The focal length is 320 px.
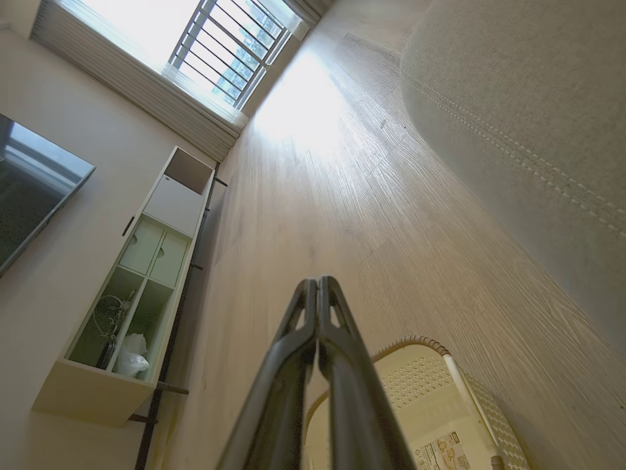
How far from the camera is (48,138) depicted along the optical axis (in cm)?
220.2

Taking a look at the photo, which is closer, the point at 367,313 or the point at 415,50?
the point at 415,50

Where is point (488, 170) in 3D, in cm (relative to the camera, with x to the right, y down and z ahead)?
(16.1, -5.9, 29.4)

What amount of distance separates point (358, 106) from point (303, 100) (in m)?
0.857

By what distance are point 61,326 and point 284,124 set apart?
5.568 ft

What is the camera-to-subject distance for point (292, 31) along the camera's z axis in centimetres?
311.8

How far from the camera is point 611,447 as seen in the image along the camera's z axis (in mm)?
343

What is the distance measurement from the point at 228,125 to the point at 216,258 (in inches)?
78.35

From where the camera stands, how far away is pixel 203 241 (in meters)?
2.465

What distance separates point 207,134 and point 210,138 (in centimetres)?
4.8

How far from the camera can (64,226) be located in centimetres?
184.0

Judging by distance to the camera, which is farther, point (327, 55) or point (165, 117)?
point (165, 117)

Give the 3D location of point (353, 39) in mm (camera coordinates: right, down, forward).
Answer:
(233, -1114, 1828)

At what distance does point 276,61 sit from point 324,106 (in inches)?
76.41

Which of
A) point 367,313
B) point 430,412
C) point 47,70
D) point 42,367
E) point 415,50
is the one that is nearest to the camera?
point 415,50

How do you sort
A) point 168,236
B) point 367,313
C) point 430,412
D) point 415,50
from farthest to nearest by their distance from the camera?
1. point 168,236
2. point 367,313
3. point 430,412
4. point 415,50

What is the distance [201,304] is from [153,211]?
2.059 ft

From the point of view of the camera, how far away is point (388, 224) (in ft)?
2.731

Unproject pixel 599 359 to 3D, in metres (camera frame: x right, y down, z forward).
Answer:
(0.356, 0.155, 0.389)

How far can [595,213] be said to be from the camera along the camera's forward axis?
0.644ft

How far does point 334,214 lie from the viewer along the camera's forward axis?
1084mm

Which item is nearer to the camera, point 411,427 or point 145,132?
point 411,427

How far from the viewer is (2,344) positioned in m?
1.297
